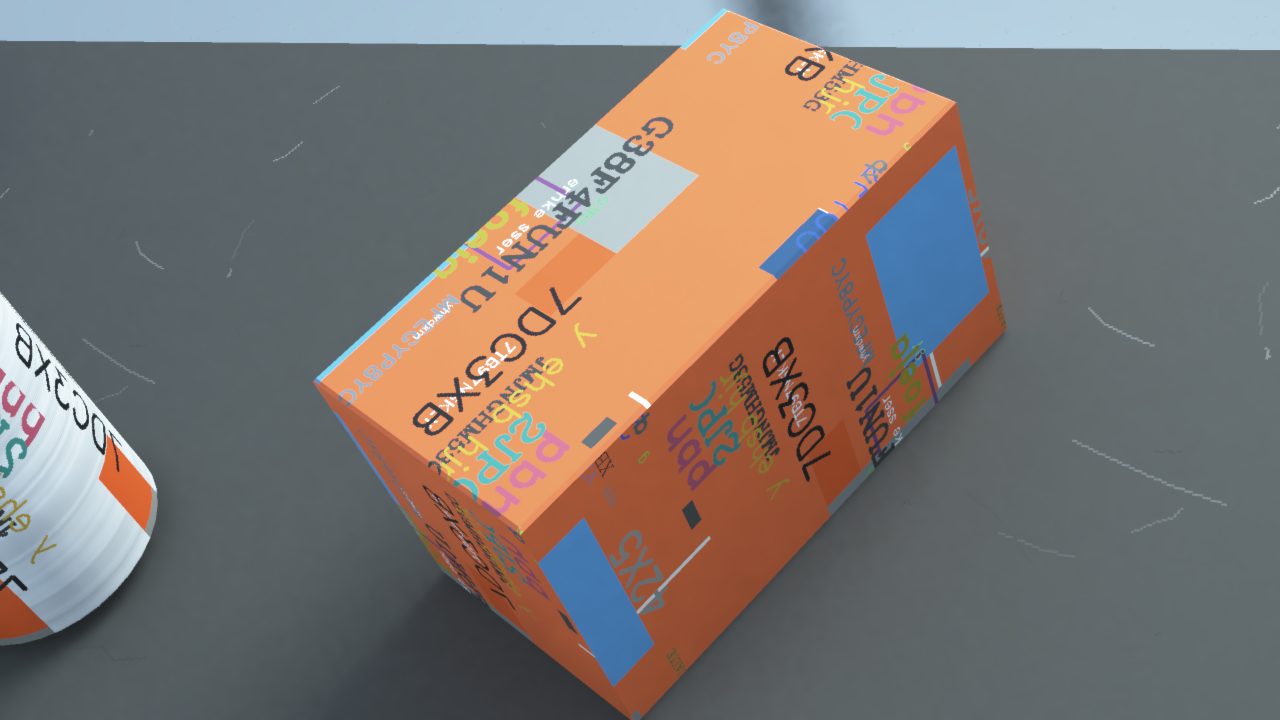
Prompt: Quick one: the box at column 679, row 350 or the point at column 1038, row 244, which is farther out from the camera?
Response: The more distant is the point at column 1038, row 244.

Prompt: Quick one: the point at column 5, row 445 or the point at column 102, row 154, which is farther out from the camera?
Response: The more distant is the point at column 102, row 154.

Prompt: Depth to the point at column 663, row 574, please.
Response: Depth: 35.5 cm.

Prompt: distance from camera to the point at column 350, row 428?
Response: Looks like 36.8 cm.

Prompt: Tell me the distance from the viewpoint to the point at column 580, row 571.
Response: I'd estimate 33.6 cm.

